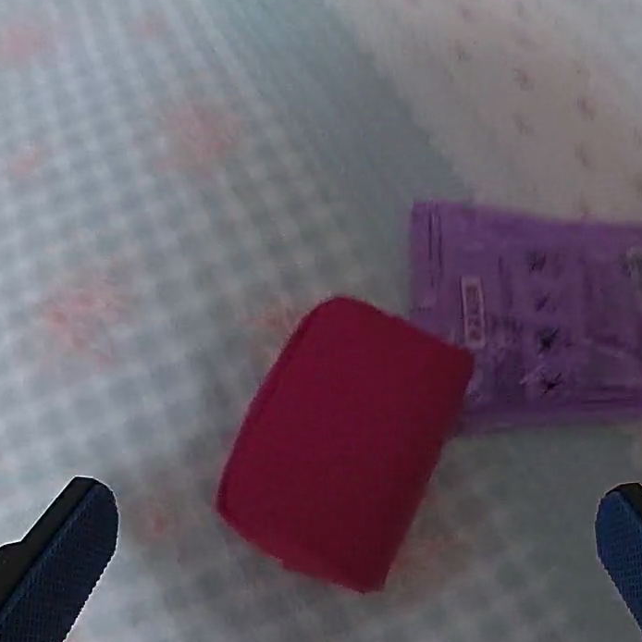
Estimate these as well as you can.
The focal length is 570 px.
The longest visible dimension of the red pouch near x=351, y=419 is 10 cm.
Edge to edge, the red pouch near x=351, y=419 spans 7 cm.
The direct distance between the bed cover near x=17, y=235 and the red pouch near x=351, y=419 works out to 20 cm.
